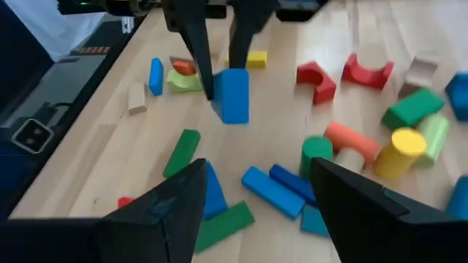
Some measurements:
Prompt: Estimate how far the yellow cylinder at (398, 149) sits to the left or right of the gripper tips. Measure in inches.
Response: It's 6.0 inches to the right.

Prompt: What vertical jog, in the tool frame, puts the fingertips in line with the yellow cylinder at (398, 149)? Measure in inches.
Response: It's 1.7 inches down.

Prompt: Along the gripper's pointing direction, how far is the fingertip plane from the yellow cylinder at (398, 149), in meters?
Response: It's 0.116 meters.

